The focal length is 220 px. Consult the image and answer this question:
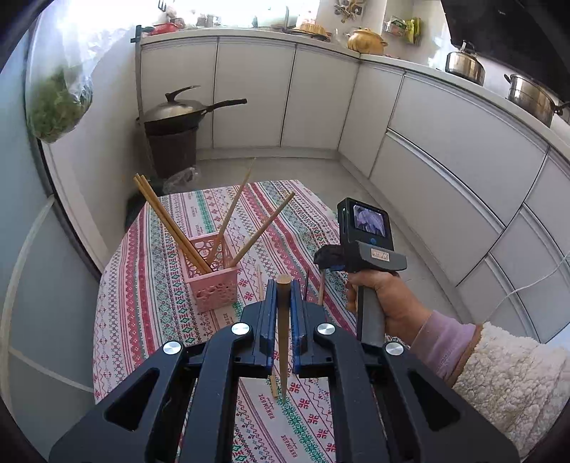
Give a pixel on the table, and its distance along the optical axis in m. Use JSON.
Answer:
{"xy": [142, 285], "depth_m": 0.337}

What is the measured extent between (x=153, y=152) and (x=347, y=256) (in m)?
0.98

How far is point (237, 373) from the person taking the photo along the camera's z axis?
0.06m

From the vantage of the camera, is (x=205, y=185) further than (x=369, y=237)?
Yes

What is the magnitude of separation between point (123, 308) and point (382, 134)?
1.22m

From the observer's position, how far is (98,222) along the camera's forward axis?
517 mm

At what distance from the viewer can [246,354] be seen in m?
0.07

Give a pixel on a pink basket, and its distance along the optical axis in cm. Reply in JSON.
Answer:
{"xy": [212, 277], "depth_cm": 27.0}

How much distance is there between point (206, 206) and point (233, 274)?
0.28 meters

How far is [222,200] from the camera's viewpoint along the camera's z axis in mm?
531

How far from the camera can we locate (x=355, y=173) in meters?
1.29

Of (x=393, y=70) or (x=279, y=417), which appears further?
(x=393, y=70)

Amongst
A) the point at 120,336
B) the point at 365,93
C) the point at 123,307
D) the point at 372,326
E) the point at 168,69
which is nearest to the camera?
the point at 372,326

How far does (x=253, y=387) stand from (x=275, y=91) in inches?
49.18

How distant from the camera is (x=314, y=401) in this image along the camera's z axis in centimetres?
24.6

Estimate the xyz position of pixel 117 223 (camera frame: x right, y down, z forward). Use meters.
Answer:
(-0.650, -0.036, 0.671)

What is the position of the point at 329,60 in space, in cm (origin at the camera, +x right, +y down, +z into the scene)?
(24.8, -96.9, 93.3)

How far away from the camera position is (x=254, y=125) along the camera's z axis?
113.8 centimetres

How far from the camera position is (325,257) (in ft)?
1.02
